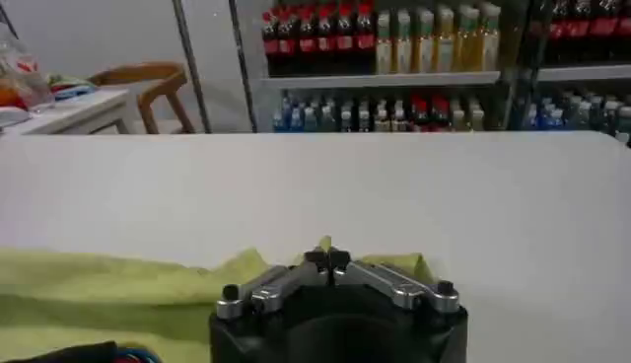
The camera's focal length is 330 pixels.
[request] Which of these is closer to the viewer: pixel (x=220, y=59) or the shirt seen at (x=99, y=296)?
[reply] The shirt seen at (x=99, y=296) is closer.
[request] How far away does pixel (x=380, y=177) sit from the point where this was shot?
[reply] I'd estimate 45.0 cm.
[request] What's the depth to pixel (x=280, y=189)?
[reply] 44.4 cm, roughly.
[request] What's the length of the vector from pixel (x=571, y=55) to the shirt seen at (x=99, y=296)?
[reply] 142.1 cm or so.
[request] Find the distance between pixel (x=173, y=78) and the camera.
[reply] Looks like 147.3 cm.
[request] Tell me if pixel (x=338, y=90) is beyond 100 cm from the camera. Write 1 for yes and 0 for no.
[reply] 1
